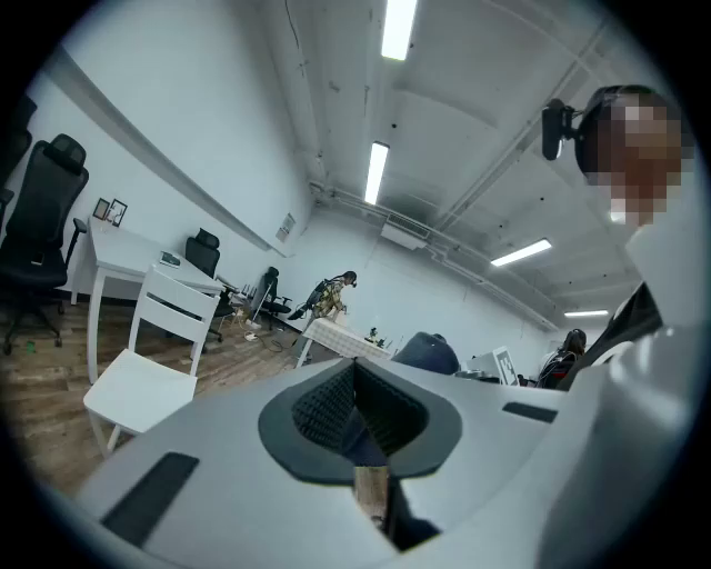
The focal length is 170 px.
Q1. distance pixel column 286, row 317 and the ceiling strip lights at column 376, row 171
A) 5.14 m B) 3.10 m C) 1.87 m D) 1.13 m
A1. B

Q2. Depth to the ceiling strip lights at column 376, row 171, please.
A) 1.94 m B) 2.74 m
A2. A

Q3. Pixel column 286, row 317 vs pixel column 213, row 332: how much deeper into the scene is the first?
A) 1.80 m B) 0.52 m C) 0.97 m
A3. A

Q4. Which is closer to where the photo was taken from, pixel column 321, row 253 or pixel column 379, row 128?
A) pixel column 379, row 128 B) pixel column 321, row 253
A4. A

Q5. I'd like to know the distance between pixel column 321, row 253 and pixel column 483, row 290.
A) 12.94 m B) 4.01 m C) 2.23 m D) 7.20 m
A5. B

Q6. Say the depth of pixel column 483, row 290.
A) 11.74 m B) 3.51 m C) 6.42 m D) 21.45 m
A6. B

